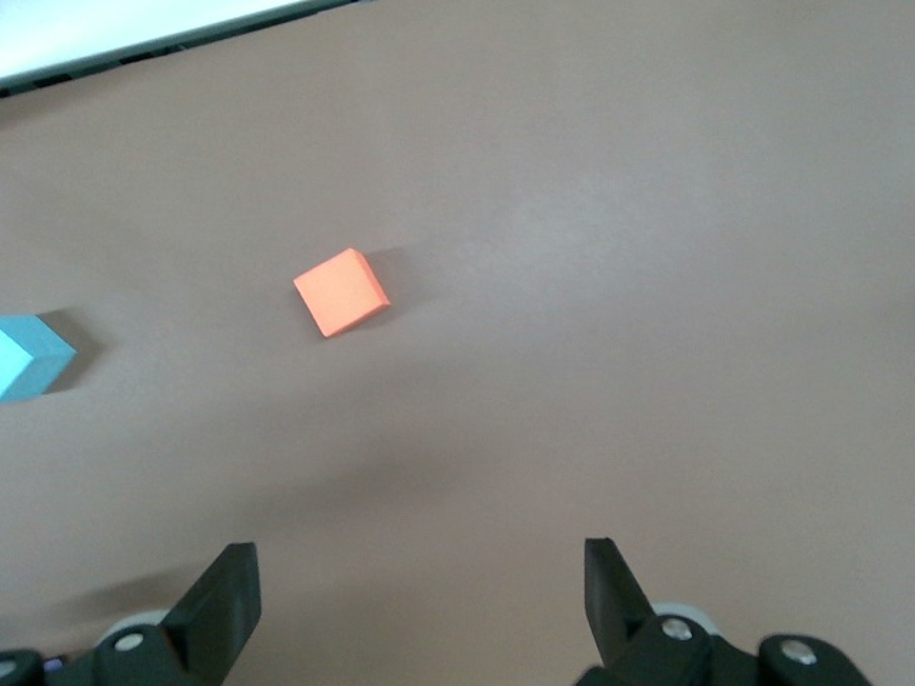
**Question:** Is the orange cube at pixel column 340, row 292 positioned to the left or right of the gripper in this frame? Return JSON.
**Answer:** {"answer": "left"}

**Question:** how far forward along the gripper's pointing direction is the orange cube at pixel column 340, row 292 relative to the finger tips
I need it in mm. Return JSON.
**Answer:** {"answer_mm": 354}

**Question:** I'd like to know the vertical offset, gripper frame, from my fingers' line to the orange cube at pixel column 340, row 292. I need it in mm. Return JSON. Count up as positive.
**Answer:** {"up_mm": 68}

